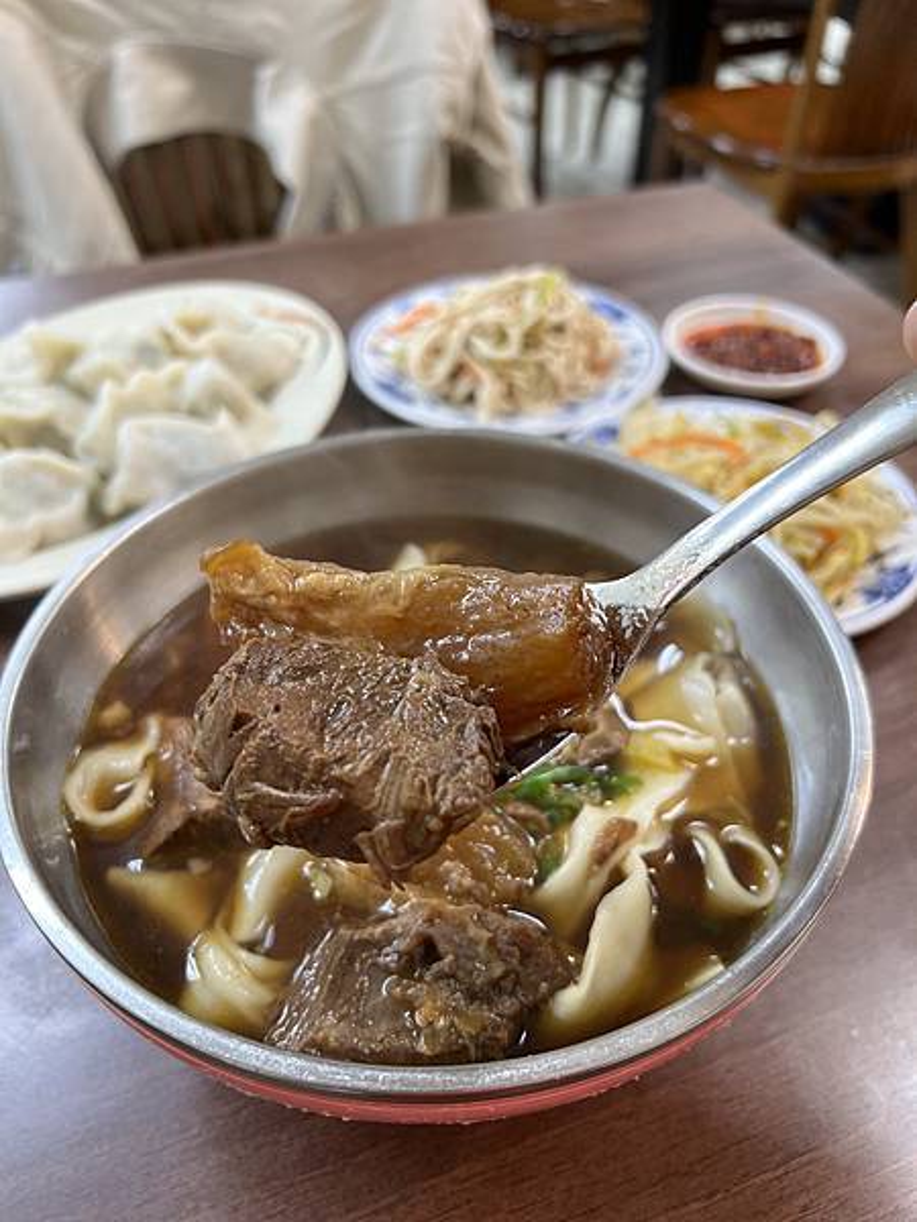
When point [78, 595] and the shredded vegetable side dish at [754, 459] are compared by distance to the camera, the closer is point [78, 595].
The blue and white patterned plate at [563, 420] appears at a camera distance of 72 cm.
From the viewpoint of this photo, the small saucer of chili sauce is 75 cm away.
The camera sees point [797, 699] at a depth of 51 cm.
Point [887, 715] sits 56 cm from the camera.
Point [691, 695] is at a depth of 54 cm.
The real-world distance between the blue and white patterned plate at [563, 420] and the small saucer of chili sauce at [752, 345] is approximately 11 cm.
